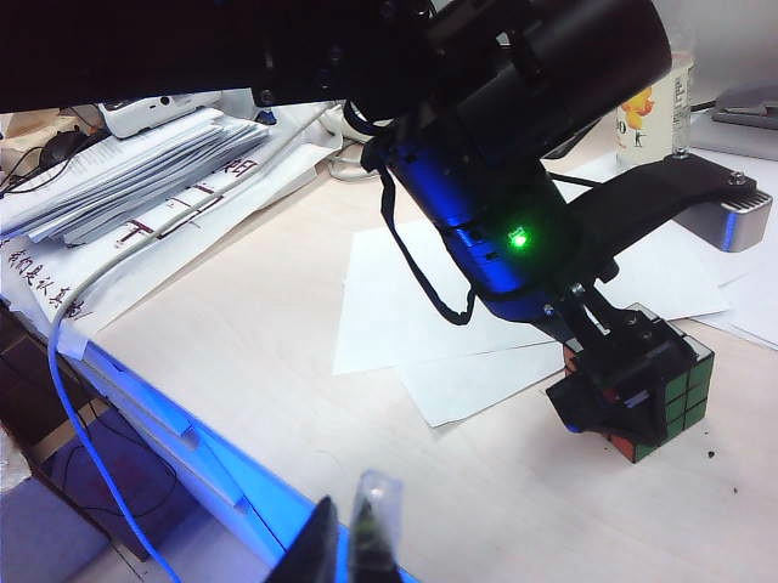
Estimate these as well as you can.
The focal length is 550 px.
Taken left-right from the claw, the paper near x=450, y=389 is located four centimetres to the right.
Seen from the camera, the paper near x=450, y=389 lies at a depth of forty centimetres.
